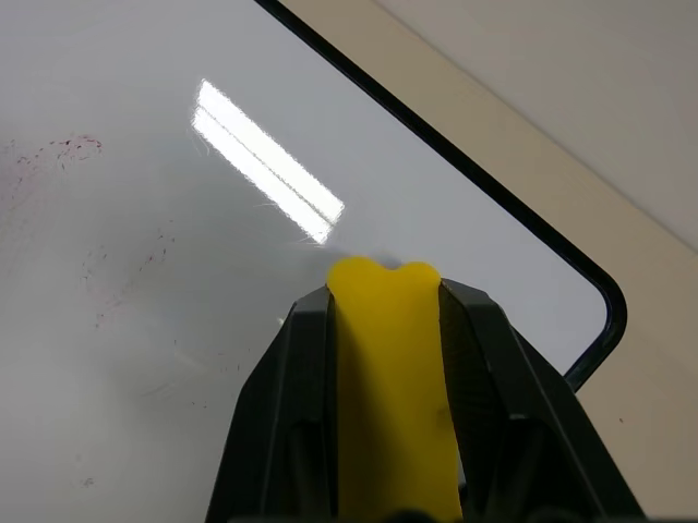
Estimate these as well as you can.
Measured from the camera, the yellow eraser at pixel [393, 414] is 3.5 in away.
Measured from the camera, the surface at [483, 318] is 3.0 in away.
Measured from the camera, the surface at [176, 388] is 4.3 in away.
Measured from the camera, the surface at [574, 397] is 2.6 in away.
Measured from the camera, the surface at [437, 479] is 3.3 in away.
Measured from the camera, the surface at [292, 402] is 2.5 in away.
